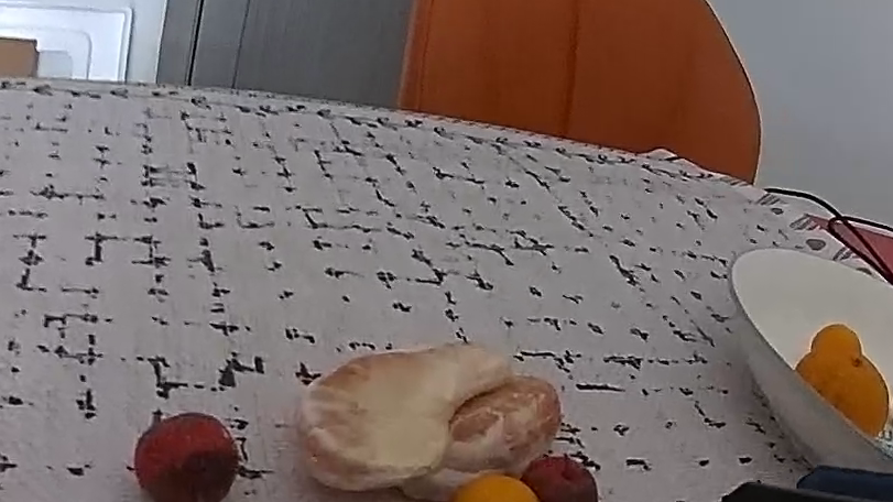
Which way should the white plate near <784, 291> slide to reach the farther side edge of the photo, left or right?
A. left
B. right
A. left
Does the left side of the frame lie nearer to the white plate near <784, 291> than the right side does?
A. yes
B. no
B. no
